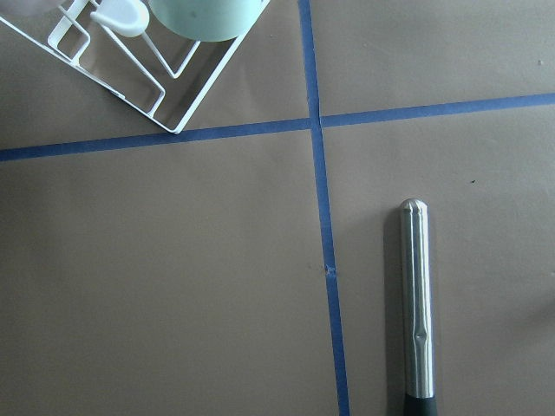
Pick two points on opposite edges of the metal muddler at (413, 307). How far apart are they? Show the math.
True span ≈ 2.3 cm
Edge pixels: (403, 307), (431, 307)
Apparent span = 431 - 403 = 28 px
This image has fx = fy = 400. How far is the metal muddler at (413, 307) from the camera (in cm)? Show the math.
Distance from the camera = focal length * true span / apparent span = 400 * 2.3 / 28 = 32.9 cm
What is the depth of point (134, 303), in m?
0.360
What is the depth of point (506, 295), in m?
0.369
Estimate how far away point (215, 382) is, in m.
0.366
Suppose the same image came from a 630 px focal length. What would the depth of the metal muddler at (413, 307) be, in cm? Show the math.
Distance from the camera = focal length * true span / apparent span = 630 * 2.3 / 28 = 51.8 cm
